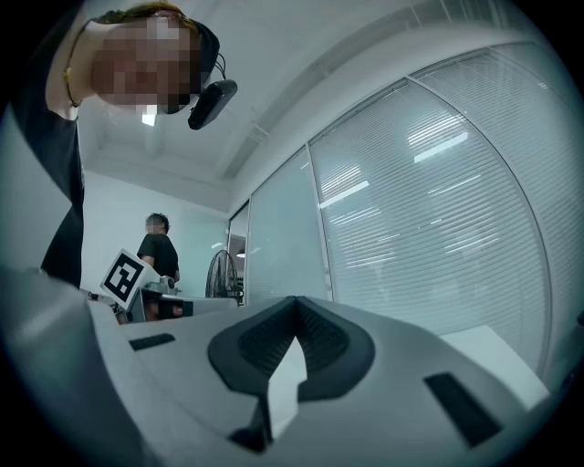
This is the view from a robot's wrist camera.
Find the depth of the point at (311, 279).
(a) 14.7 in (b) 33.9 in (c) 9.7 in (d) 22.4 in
b
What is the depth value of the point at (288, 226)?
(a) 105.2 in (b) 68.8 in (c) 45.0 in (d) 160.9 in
c
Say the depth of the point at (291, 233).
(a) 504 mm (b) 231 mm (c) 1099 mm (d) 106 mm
c
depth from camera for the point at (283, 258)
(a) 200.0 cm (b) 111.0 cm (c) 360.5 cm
b
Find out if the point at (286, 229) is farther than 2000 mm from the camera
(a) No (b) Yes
a
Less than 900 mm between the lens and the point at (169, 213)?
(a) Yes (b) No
b
